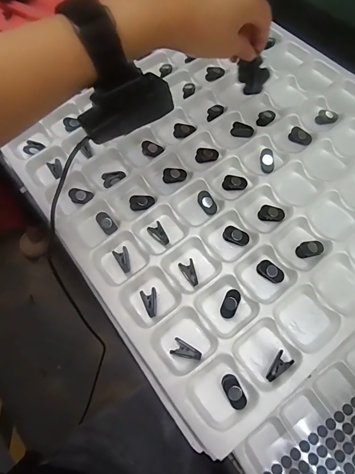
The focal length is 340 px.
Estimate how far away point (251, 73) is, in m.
0.330
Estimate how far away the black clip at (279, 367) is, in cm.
24.4
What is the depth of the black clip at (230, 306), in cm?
26.6
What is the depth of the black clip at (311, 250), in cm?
28.7
